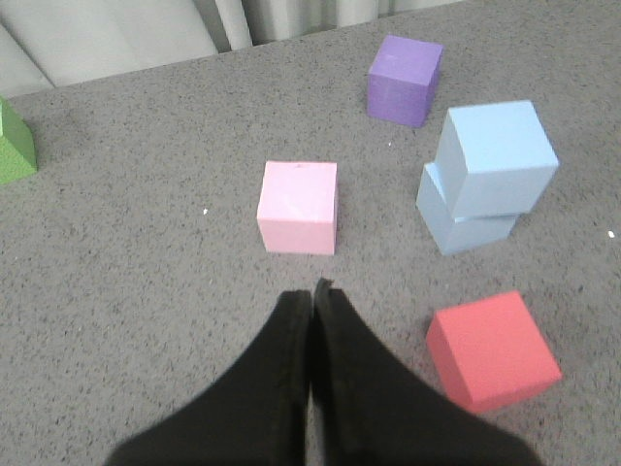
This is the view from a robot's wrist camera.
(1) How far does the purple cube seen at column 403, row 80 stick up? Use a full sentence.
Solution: The purple cube seen at column 403, row 80 rises 6.0 centimeters from the table.
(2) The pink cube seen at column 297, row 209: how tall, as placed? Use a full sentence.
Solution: The pink cube seen at column 297, row 209 rises 6.0 centimeters from the table.
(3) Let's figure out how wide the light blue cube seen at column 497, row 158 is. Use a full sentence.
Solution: A grasp on the light blue cube seen at column 497, row 158 requires a jaw opening of about 8.5 centimeters.
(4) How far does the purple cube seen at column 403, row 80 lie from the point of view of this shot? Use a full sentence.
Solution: Seen from the camera, the purple cube seen at column 403, row 80 lies at a depth of 45.1 centimeters.
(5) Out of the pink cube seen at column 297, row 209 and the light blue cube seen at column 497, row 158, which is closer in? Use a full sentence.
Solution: Of the pink cube seen at column 297, row 209 and the light blue cube seen at column 497, row 158, nearest the camera position is the light blue cube.
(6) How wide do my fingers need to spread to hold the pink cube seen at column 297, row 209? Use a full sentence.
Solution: Width-wise, the pink cube seen at column 297, row 209 comes in at 6.4 centimeters.
